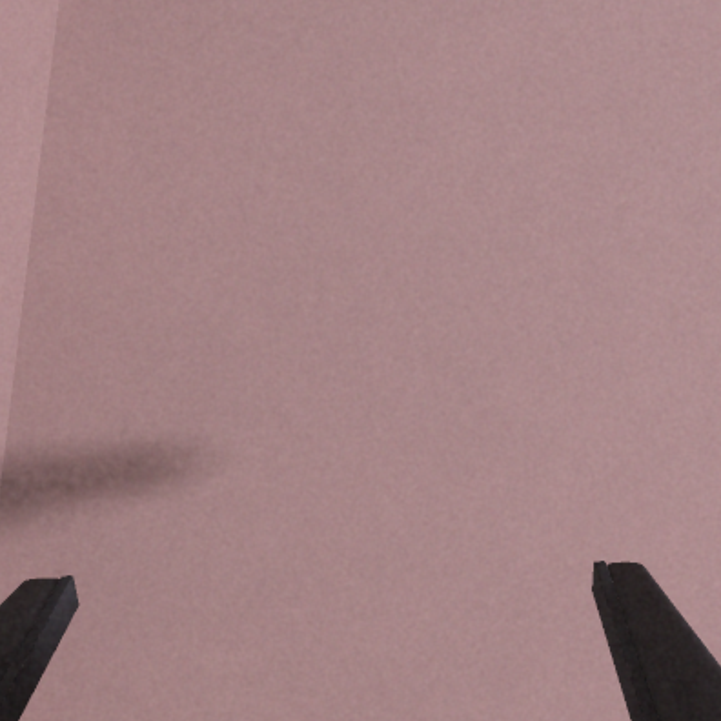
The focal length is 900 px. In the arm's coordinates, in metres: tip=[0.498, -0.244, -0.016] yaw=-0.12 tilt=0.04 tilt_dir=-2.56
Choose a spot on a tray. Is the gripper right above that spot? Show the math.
Tray: pixel (452, 335)
Going straight down, the gripper lands at: (364, 401)
Gap right in the image ~ 0.015 m
Gap up in the image ~ 0.012 m
Image right, in the arm's axes = (cos(yaw), sin(yaw)) = (cos(-0.12), sin(-0.12)) = (0.993, -0.120)
Image up, in the arm's axes = (-sin(yaw), cos(yaw)) = (0.120, 0.993)
Move = gap right * image right + gap up * image up = 0.015 * (0.993, -0.120) + 0.012 * (0.120, 0.993) = (0.016, 0.010) m
Target = tip + move = (0.498, -0.244) + (0.016, 0.010) = (0.514, -0.234) m
Length of the move = sqrt(0.016**2 + 0.010**2) = 0.019 m
Lined up (within 0.02 m)? 0.019 < 0.02, so yes
